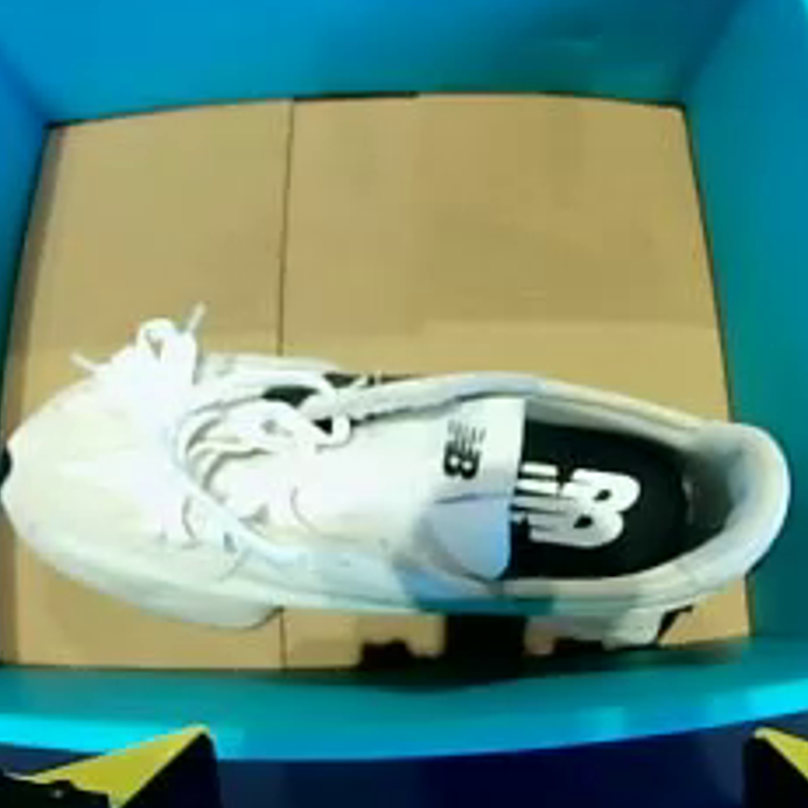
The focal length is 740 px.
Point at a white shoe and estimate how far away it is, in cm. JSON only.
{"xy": [383, 494], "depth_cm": 21.5}
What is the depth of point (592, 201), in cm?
34.8
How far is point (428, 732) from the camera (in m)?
0.172
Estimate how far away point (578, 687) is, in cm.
21.9
